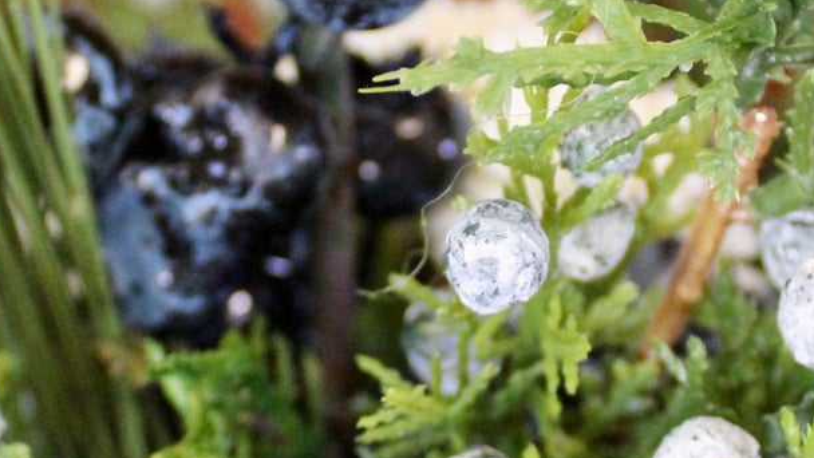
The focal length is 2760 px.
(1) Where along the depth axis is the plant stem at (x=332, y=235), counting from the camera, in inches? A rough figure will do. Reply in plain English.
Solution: Relative to the camera, the plant stem at (x=332, y=235) sits at a depth of 8 inches.
